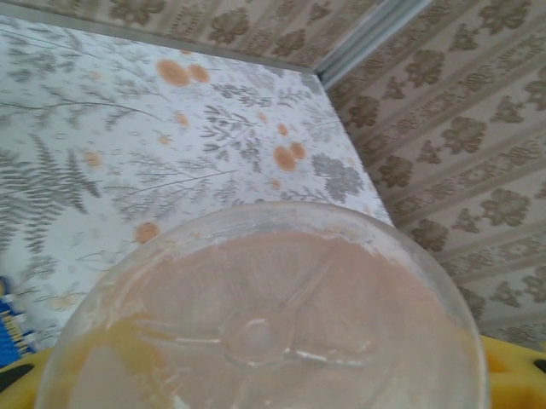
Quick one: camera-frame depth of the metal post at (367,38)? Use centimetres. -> 63.0cm.
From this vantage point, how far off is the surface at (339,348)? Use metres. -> 0.082m.
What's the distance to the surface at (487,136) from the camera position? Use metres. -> 0.548m.
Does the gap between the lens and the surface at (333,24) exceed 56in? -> No.
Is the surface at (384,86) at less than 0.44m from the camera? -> No.
